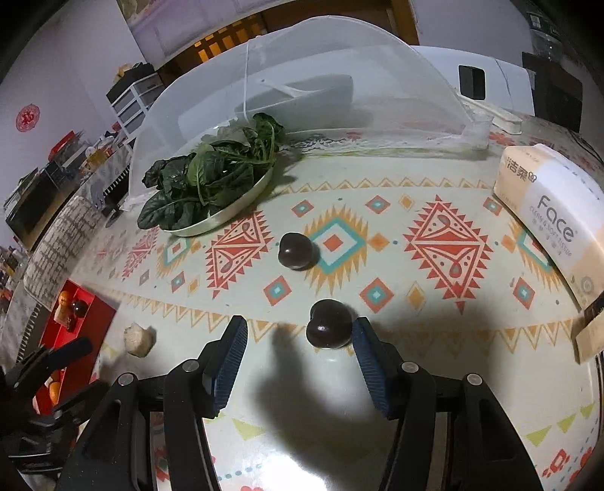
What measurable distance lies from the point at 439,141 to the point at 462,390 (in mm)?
241

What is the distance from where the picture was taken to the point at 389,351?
0.086 metres

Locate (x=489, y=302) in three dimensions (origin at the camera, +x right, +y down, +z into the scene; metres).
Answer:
(0.122, 0.027, 0.110)

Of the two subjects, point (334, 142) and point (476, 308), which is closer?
point (476, 308)

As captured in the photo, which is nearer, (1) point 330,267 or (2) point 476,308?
(2) point 476,308

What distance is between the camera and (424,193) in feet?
0.597

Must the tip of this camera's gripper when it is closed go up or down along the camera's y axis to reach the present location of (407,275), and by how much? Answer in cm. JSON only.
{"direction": "up", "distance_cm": 2.7}

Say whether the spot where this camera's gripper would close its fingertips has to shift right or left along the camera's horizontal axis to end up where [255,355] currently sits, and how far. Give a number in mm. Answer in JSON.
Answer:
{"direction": "left", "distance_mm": 29}

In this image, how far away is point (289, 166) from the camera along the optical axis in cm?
27.6

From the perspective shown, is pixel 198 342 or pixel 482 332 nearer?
pixel 482 332

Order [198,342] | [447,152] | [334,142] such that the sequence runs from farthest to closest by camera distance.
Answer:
[334,142] > [447,152] > [198,342]

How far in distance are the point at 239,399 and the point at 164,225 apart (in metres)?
0.206

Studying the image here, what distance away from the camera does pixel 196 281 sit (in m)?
0.201

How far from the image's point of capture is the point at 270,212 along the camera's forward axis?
22.9 centimetres

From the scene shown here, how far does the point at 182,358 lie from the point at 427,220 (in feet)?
0.728

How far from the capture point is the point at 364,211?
7.46 inches

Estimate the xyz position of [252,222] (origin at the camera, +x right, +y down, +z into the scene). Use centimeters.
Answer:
(-4.6, -3.8, 22.7)

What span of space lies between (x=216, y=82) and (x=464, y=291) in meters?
0.486

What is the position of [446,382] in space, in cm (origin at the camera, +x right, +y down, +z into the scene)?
(5.6, 4.6, 6.6)

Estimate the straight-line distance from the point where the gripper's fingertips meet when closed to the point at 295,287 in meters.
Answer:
0.040

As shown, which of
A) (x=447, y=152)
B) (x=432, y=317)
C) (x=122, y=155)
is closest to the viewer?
(x=432, y=317)

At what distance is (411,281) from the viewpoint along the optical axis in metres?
0.139

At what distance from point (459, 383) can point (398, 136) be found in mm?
252

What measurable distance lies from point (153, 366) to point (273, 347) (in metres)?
0.114

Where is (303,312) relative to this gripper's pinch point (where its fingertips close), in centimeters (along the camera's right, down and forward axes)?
(0.2, -0.2, 2.1)

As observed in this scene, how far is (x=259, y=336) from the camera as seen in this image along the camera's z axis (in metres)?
0.149

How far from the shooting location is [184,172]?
0.228 metres
